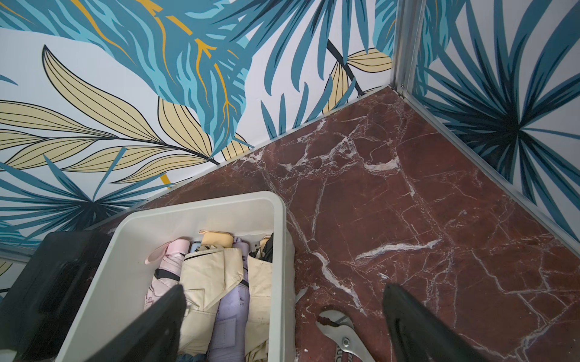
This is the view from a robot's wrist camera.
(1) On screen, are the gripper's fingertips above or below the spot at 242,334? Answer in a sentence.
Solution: The gripper's fingertips appear above the spot at 242,334 in the frame.
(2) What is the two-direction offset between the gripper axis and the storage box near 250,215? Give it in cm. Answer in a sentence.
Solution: You'd move 5.5 centimetres to the left and 10.2 centimetres down.
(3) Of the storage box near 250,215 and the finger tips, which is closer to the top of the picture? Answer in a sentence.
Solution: The storage box near 250,215 is closer to the top edge than the finger tips.
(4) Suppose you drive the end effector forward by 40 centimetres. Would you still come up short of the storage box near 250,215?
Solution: no
